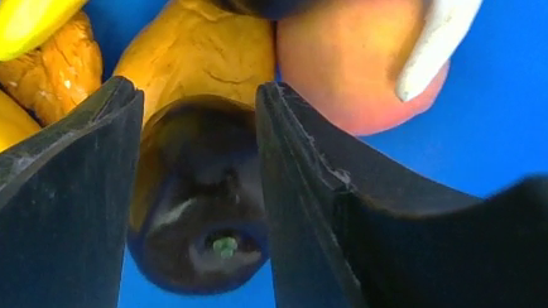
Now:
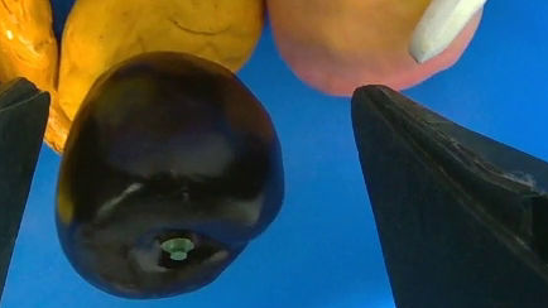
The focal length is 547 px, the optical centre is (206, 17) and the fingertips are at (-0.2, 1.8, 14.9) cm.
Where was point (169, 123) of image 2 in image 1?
[217, 147]
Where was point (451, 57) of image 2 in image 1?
[427, 101]
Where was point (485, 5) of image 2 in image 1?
[451, 59]
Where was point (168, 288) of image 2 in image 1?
[214, 284]
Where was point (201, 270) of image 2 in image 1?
[240, 269]
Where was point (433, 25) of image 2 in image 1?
[413, 72]
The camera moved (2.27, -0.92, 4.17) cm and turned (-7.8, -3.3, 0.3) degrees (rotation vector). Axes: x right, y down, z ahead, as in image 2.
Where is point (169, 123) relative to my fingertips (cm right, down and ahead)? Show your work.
Same point in image 1: (217, 147)
Lens distortion: small
Corrected for the turn = (217, 147) rotated by (7.8, 3.3, -0.3) degrees = (249, 70)
Shift in x = 249 − 169 = 80 px
Pixels from centre = 249 − 206 = 43 px
Depth = (focal length × move right − pixels from centre × move ahead) / shift = (547 × 2.27 − 43 × 4.17) / 80 = (1241.69 − 179.31) / 80 = 1062.38 / 80 = 13.3 cm
Right of the camera = (x − centre x) × depth / focal length = (169 − 206) × 13.3 / 547 = -0.9 cm
Down from the camera = (y − centre y) × depth / focal length = (123 − 17) × 13.3 / 547 = 2.6 cm
Offset = (right, down, depth) − fingertips = (-0.9, 2.6, 13.3) − (-0.2, 1.8, 14.9) = (-0.7, 0.8, -1.6) cm
If I closed now, would that point be between the fingertips? yes
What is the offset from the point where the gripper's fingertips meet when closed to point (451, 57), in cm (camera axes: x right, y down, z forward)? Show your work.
Same point in image 1: (427, 101)
Lens distortion: small
Corrected for the turn = (427, 101) rotated by (7.8, 3.3, -0.3) degrees = (462, 26)
Shift in y = 26 − 57 = -31 px
Pixels from centre = 26 − 17 = 9 px
Depth = (focal length × move down − pixels from centre × move ahead) / shift = (547 × (-0.92) − 9 × 4.17) / (-31) = (-503.24 − 37.53) / (-31) = -540.77 / (-31) = 17.4 cm
Right of the camera = (x − centre x) × depth / focal length = (451 − 206) × 17.4 / 547 = 7.8 cm
Down from the camera = (y − centre y) × depth / focal length = (57 − 17) × 17.4 / 547 = 1.3 cm
Offset = (right, down, depth) − fingertips = (7.8, 1.3, 17.4) − (-0.2, 1.8, 14.9) = (8.0, -0.5, 2.5) cm
If I closed now, would that point be between the fingertips? no
